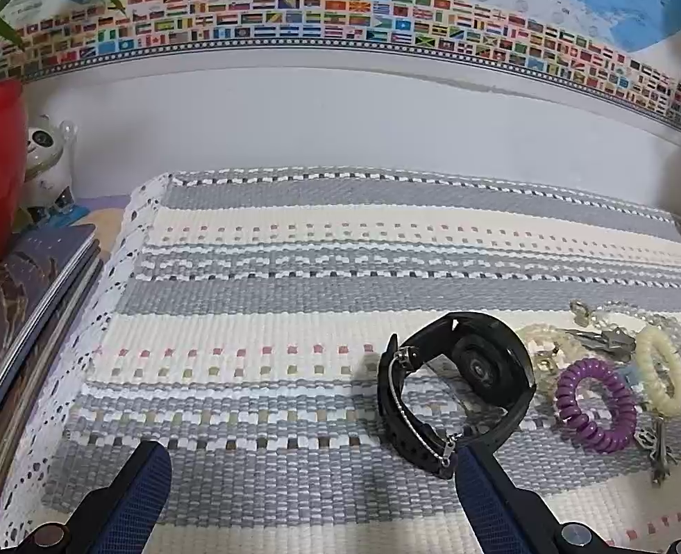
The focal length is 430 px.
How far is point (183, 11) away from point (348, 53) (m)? about 0.145 m
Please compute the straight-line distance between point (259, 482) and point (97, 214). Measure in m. about 0.308 m
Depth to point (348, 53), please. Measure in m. about 0.333 m
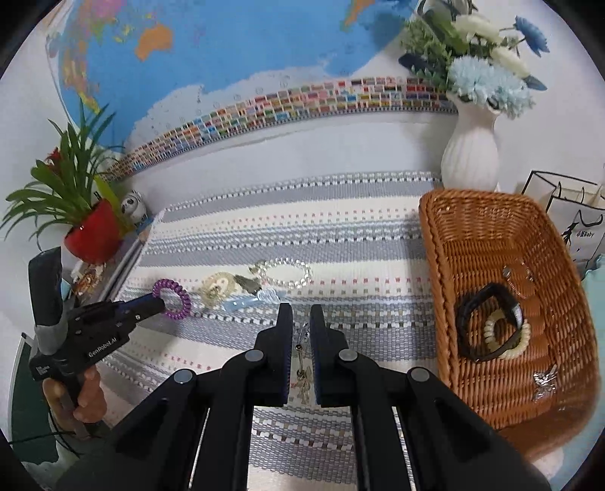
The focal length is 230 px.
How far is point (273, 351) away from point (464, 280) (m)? about 0.226 m
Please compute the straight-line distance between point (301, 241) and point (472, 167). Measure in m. about 0.264 m
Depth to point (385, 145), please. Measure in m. about 0.344 m
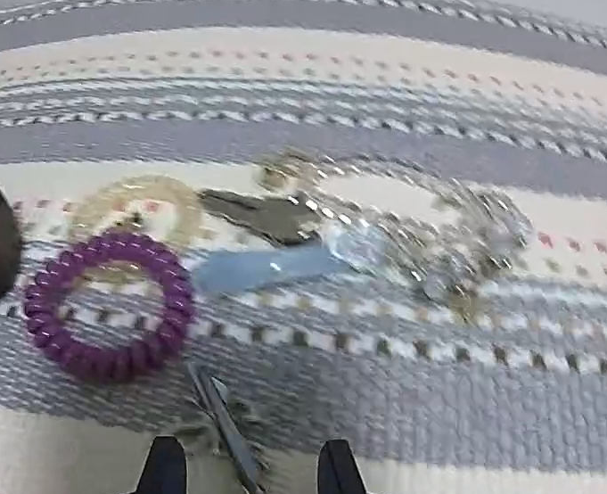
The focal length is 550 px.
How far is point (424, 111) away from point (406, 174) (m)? about 0.053 m
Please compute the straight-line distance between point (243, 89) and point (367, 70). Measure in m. about 0.067 m
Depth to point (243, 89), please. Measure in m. about 0.275 m
